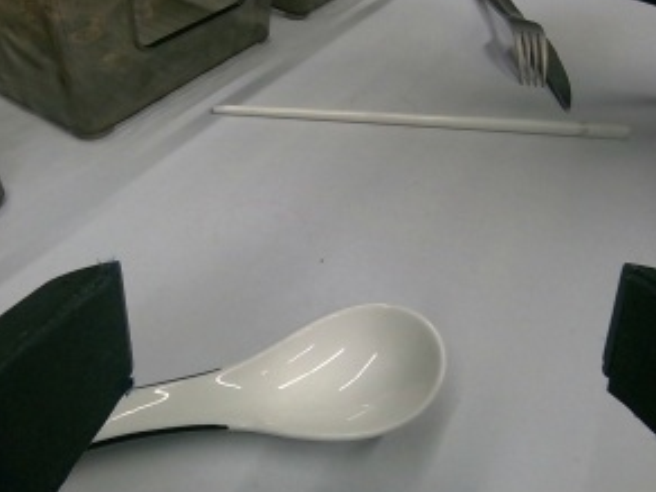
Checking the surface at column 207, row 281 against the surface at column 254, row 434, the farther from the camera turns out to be the surface at column 207, row 281.
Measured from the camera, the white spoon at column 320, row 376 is 6 inches away.
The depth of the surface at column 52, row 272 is 7 inches.
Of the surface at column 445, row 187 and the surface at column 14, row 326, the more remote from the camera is the surface at column 445, row 187.
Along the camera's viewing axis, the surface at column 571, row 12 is 17 inches out.
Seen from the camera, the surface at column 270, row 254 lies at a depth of 8 inches.
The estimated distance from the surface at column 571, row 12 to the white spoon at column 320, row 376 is 17 inches.
